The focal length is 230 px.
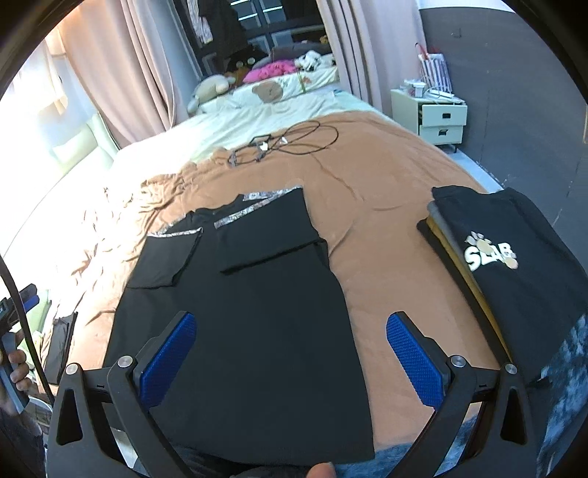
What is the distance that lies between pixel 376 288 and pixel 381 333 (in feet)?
0.292

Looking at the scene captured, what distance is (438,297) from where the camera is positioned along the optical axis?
0.340 m

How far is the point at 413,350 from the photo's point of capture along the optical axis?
0.079m

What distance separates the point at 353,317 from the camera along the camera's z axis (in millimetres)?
368

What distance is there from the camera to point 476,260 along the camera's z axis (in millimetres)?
278

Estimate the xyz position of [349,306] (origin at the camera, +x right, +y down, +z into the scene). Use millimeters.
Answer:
(103, 106, 386)

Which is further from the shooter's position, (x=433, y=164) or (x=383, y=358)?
(x=433, y=164)

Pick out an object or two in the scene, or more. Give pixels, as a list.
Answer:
- coiled black cable [290,143]

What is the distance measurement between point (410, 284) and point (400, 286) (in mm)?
21

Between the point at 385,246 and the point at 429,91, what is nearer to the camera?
the point at 385,246

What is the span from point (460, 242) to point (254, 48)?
2.114 metres

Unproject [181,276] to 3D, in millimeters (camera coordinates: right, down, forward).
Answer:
(-280, 80, 550)

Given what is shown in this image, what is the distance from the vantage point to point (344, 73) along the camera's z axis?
1.288 metres

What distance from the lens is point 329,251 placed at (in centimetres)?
47.8

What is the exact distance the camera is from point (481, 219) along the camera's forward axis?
0.312 metres

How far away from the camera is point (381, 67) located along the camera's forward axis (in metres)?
1.188

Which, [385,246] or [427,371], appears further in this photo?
[385,246]

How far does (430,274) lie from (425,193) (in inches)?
9.66
